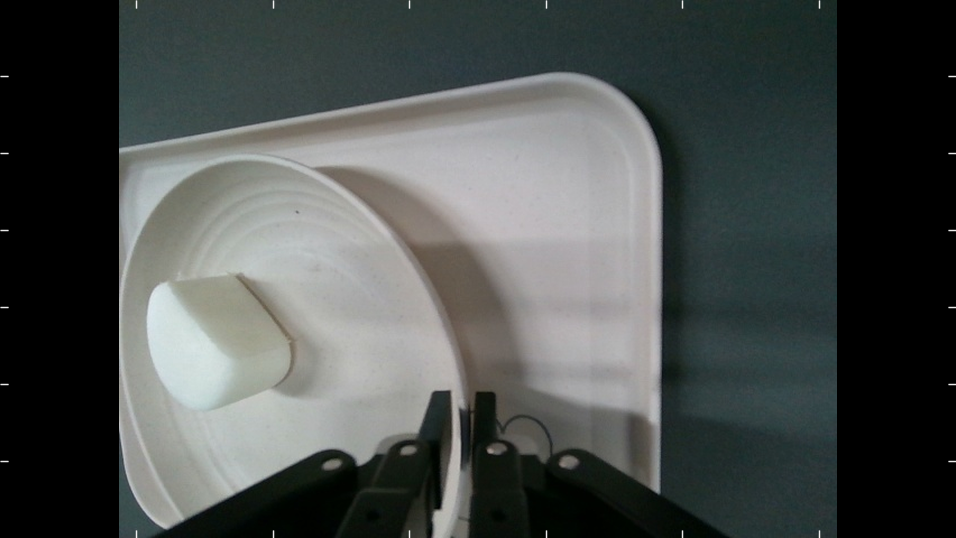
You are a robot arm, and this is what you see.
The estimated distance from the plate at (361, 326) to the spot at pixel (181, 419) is 121 mm.
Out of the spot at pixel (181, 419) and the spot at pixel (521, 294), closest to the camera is the spot at pixel (521, 294).
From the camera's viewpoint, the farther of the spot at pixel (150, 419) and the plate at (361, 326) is the spot at pixel (150, 419).
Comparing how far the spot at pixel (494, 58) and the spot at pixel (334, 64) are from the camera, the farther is the spot at pixel (334, 64).
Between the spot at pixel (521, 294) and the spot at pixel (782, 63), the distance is 106 mm.
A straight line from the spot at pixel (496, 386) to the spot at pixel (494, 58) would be 121 mm long.
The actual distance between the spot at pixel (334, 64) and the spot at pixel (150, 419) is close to 191 mm.
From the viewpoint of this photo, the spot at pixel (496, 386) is 168 mm away.
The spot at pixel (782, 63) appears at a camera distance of 126 mm.
